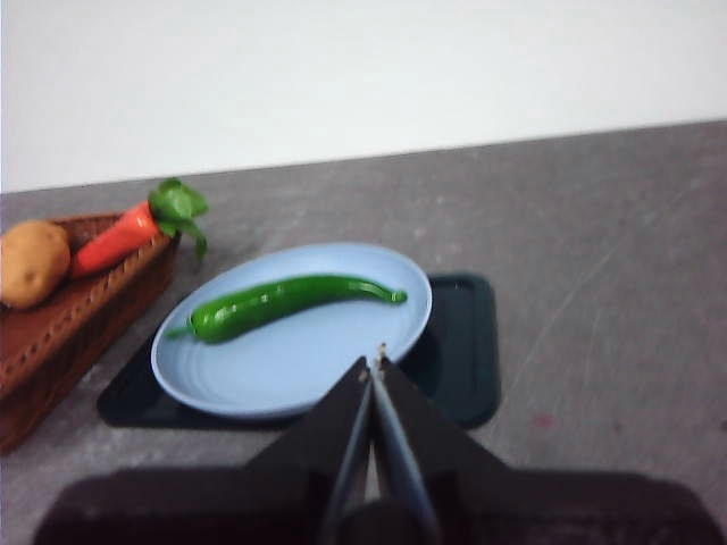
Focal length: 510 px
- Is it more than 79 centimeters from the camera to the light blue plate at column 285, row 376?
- no
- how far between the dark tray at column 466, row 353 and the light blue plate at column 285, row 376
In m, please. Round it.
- 0.12 meters
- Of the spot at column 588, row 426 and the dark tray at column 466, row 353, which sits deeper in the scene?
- the dark tray at column 466, row 353
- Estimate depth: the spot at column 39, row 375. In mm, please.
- 330 millimeters
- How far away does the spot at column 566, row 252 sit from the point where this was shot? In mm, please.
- 436 millimeters
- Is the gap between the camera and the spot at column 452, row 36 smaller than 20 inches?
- no
